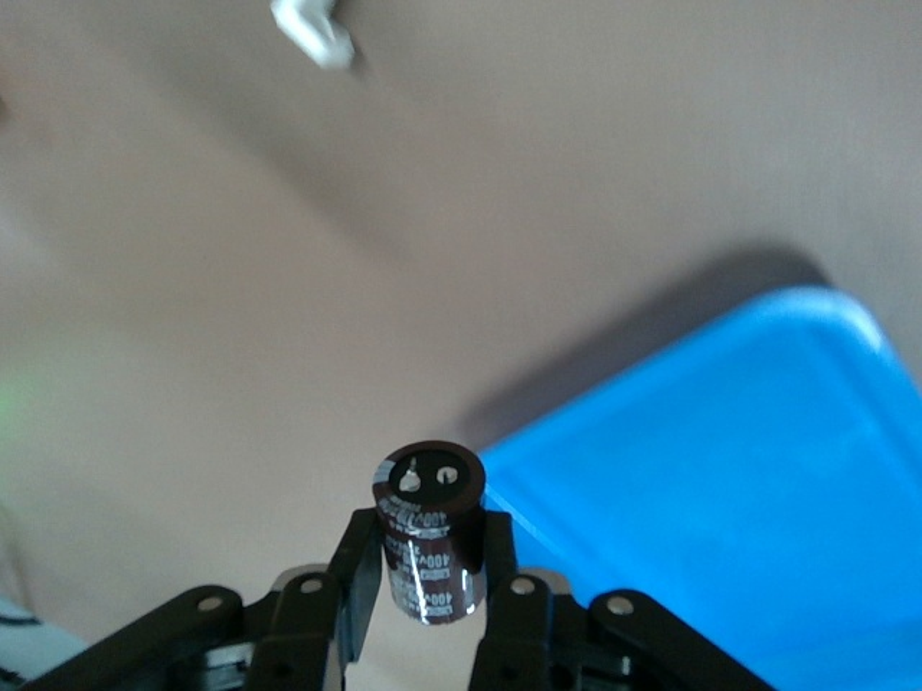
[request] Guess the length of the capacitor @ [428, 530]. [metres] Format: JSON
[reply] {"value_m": 0.050}
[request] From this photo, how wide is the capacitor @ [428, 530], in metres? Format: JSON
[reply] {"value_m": 0.026}
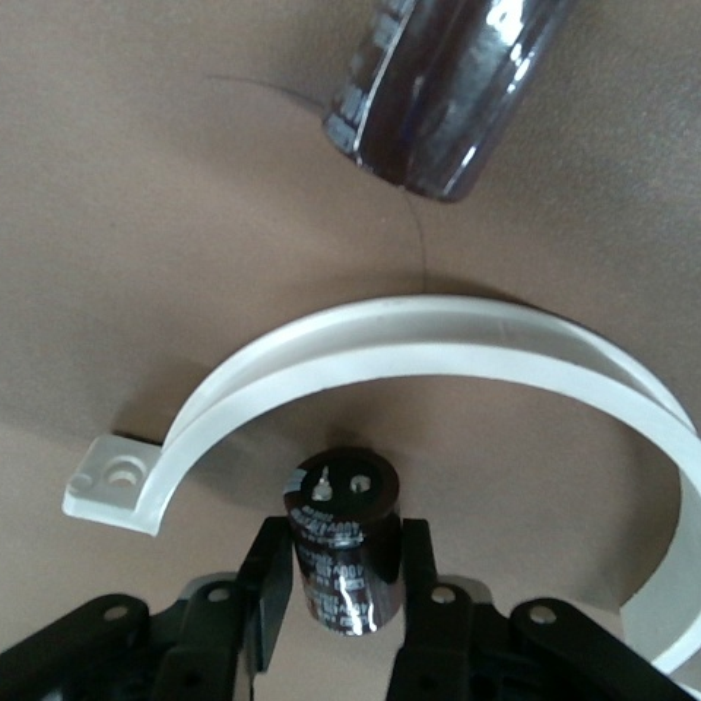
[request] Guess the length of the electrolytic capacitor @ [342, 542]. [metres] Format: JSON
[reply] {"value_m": 0.051}
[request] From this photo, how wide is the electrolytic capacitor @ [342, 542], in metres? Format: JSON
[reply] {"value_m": 0.027}
